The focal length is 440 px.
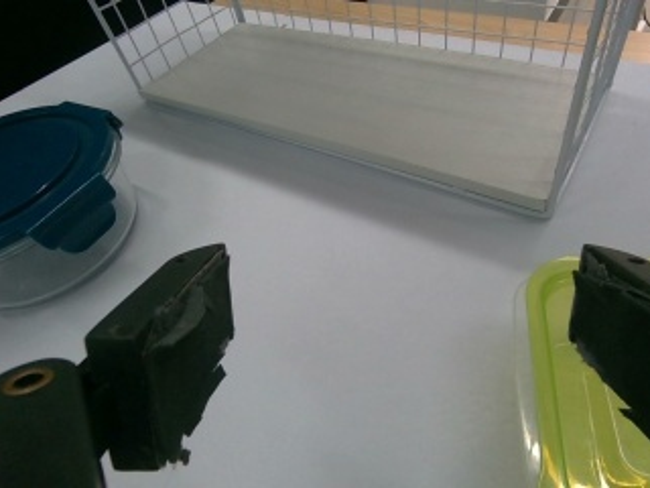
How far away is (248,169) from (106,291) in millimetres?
133

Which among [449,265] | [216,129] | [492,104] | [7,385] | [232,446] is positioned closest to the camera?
[7,385]

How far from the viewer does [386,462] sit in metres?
0.195

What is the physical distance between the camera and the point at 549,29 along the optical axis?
369 mm

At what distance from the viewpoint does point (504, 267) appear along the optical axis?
24.7cm

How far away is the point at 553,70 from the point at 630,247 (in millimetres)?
173

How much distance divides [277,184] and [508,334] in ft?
0.643

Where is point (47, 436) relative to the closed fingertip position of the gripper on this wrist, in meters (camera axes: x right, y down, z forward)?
(-0.051, 0.016, -0.057)

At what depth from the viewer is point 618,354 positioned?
78mm

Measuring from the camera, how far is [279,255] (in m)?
0.288

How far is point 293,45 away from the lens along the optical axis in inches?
17.63

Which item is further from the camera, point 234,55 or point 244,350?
point 234,55

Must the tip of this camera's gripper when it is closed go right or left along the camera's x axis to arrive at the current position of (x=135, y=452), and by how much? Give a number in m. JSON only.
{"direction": "left", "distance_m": 0.048}

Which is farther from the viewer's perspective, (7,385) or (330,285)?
(330,285)

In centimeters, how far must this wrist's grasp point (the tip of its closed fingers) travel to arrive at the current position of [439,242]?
16.6

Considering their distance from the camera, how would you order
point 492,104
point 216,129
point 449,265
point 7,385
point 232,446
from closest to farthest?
point 7,385
point 232,446
point 449,265
point 492,104
point 216,129

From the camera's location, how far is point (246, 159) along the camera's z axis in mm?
363

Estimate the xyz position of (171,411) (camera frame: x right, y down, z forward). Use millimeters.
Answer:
(-24, 27, 72)

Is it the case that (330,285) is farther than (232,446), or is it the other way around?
(330,285)

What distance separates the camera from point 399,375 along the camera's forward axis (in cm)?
22.0

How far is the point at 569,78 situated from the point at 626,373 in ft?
1.060

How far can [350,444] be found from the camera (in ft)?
0.669

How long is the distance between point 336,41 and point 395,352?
0.330 m

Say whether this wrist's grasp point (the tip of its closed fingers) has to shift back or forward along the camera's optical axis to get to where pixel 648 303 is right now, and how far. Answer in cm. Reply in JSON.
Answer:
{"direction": "back", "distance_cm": 4.0}

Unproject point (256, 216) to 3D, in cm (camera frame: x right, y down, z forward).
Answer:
(-4.7, -1.9, 31.7)

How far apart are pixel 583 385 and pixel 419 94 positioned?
0.247 metres

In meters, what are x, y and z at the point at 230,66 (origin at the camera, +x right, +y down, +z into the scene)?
(-0.092, -0.176, 0.445)
